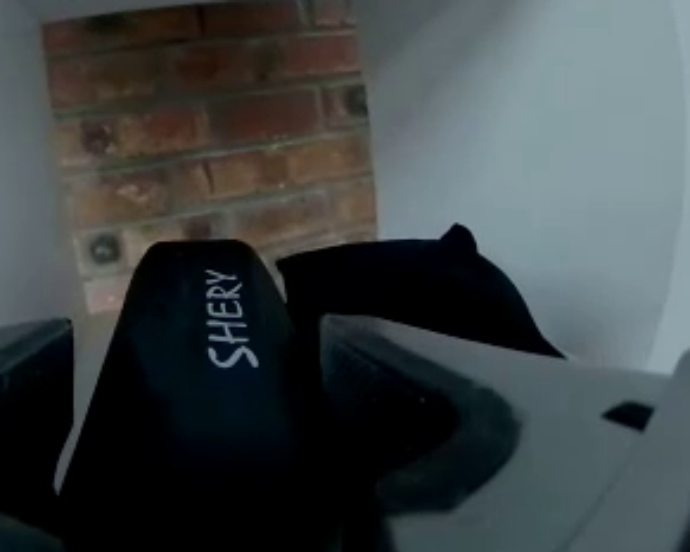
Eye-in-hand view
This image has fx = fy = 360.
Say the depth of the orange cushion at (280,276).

The camera can't see the orange cushion from here.

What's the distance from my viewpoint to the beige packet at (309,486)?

I can't see the beige packet here.

